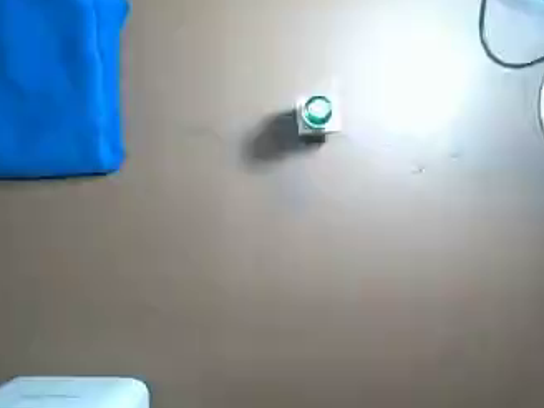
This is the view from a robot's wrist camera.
Q: What is the distance between the camera and pixel (223, 193) (millimeters)?
A: 608
Q: Pixel (65, 77) — depth (millimeters)?
A: 584
Q: Estimate the distance that separates pixel (423, 319) and pixel (465, 395). Answer in millimeters.
A: 86
